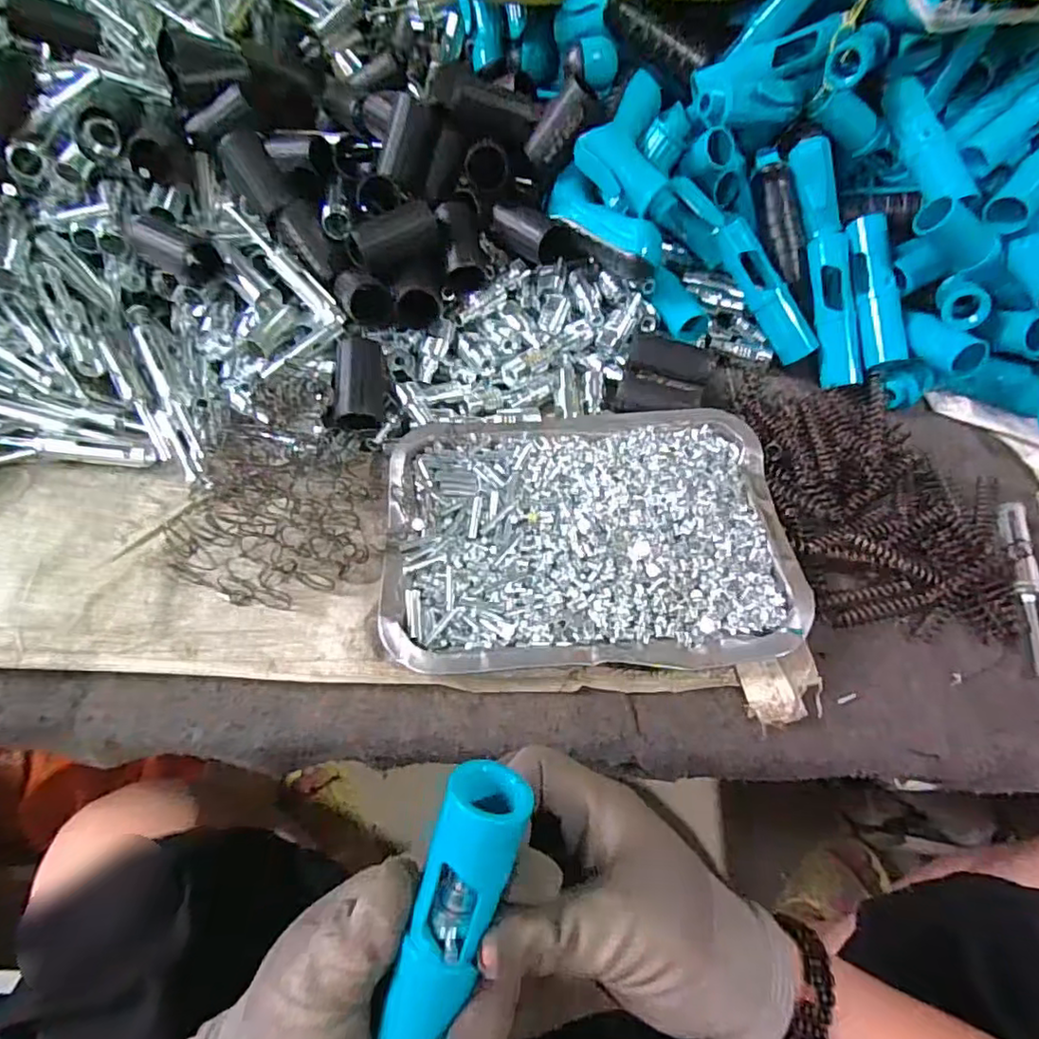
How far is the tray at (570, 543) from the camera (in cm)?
39.7
